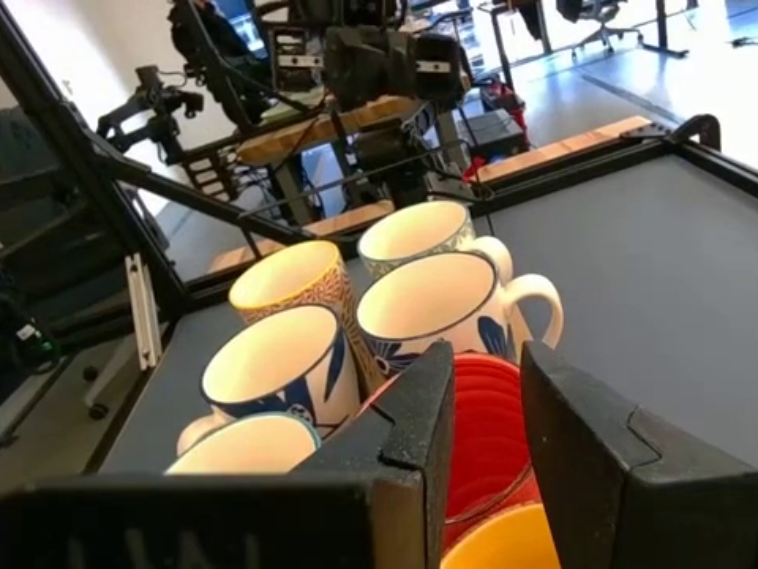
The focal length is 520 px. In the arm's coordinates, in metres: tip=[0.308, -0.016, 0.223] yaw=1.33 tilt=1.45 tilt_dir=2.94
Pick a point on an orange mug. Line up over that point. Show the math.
Orange mug: pixel (498, 542)
Going straight down, the gripper lands: below the image
Error right in the image ≈ -0.021 m
Error up in the image ≈ 0.026 m
Image right, in the arm's axes = (cos(yaw), sin(yaw)) = (cos(1.33), sin(1.33)) = (0.238, 0.971)
Image up, in the arm's axes = (-sin(yaw), cos(yaw)) = (-0.971, 0.238)
Move = error right × image right + error up × image up = -0.021 × (0.238, 0.971) + 0.026 × (-0.971, 0.238) = (-0.030, -0.014) m
New position = tip + move = (0.308, -0.016) + (-0.030, -0.014) = (0.278, -0.030) m
Length of the move = √((-0.030)² + (-0.014)²) = 0.033 m
Lined up to begin with (within 0.02 m)? 0.033 ≥ 0.02, so no
